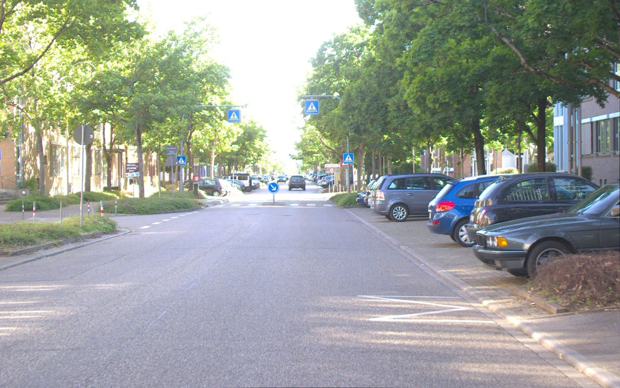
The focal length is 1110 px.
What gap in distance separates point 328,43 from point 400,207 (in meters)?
43.1

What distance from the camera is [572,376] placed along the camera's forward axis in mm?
8810

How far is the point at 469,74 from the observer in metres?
33.1

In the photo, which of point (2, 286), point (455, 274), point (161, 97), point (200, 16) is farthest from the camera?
point (200, 16)

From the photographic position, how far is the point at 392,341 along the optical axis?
10.5m

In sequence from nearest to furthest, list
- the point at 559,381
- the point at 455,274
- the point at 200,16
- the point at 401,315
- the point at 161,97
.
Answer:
the point at 559,381, the point at 401,315, the point at 455,274, the point at 161,97, the point at 200,16

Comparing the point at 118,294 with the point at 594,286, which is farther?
the point at 118,294

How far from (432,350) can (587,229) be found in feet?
18.2

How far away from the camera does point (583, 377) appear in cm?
876

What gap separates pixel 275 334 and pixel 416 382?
2619 mm

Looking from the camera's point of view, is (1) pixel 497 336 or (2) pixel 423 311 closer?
(1) pixel 497 336

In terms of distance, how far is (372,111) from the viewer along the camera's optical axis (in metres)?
52.7

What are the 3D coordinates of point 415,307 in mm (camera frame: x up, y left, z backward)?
(-1401, -1289, -13271)

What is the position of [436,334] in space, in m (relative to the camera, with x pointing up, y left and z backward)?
(-1.42, -1.28, -10.97)

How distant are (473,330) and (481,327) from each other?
30cm

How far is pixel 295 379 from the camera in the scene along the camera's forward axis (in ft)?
27.8

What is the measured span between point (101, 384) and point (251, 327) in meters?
3.32

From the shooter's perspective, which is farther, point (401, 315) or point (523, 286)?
point (523, 286)

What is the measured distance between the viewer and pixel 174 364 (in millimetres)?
9029

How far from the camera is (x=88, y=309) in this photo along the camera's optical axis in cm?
1292

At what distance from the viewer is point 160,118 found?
190ft

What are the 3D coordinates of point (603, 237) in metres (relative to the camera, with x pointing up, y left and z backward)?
(-0.63, -3.94, -14.78)

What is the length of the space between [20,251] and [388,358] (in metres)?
15.3
